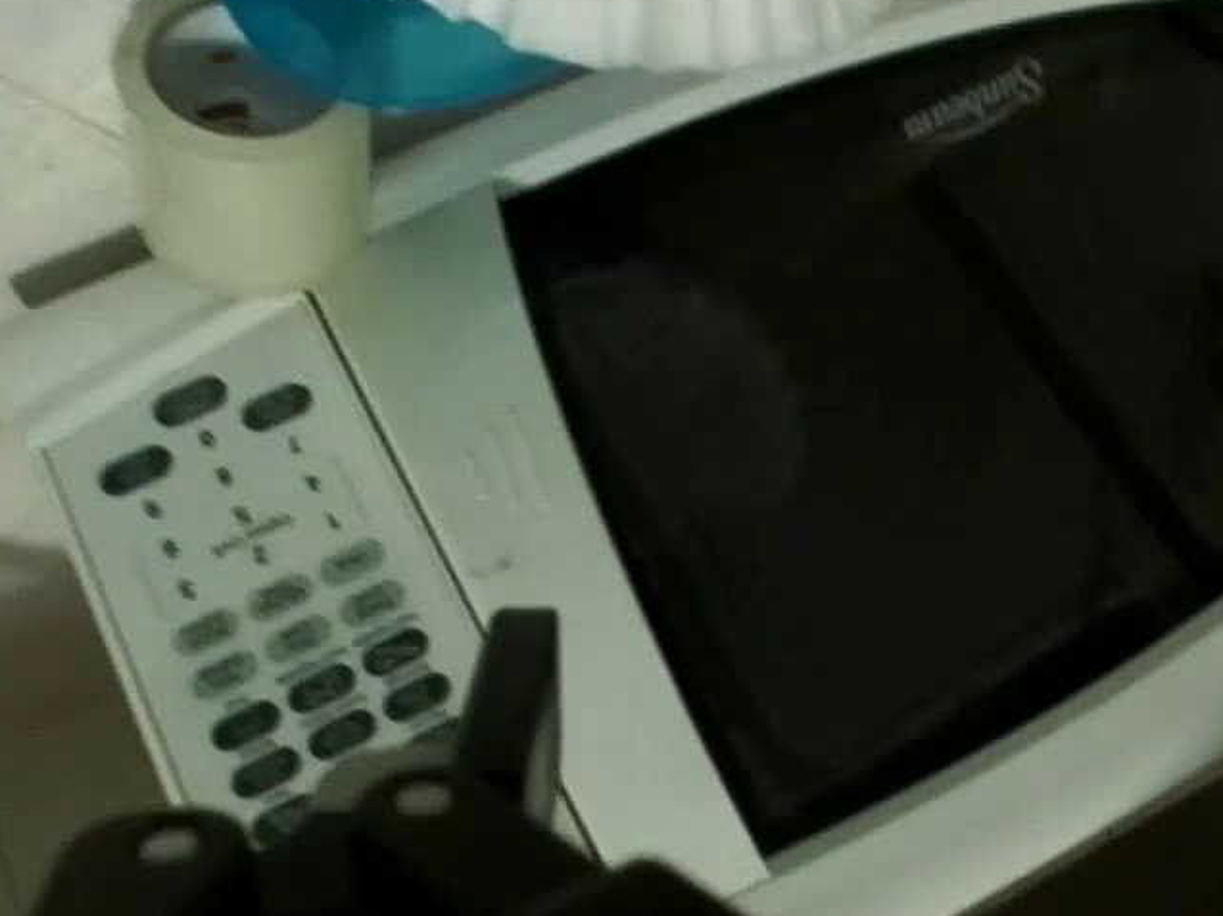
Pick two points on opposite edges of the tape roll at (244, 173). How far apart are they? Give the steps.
Real size ≈ 6.9 cm
Opposite edges: (112, 63), (346, 256)
Size in the image = √((346 - 112)² + (256 - 63)²) = 303 px
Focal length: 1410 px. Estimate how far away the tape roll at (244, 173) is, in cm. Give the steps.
Distance from the camera = focal length · real size / size in the image = 1410 · 6.9 / 303 = 32.1 cm
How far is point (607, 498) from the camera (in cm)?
34.6
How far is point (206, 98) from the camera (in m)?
0.32
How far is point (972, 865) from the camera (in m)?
0.32
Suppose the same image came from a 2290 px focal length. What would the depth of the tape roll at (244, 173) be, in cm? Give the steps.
Distance from the camera = focal length · real size / size in the image = 2290 · 6.9 / 303 = 52.1 cm
